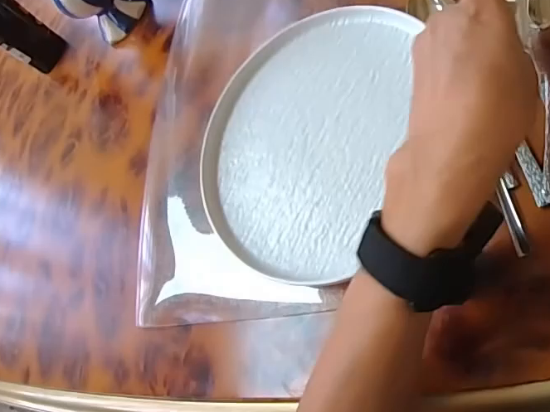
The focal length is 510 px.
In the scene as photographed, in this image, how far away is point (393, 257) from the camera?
9.41 inches

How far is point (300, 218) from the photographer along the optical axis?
388mm

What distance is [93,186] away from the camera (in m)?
0.624

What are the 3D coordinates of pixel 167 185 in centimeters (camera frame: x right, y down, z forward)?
(-11.9, -2.1, 54.4)

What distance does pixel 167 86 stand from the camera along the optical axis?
0.602 metres

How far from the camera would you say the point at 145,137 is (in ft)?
1.942

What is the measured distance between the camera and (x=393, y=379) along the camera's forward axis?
0.815 feet

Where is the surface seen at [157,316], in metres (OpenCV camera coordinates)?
(-0.124, 0.104, 0.493)

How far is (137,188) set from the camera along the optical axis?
569 millimetres

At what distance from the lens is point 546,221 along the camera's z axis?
0.302 meters

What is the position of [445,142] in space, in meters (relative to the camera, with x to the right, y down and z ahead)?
(0.079, -0.030, 0.226)

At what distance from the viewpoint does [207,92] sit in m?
0.538
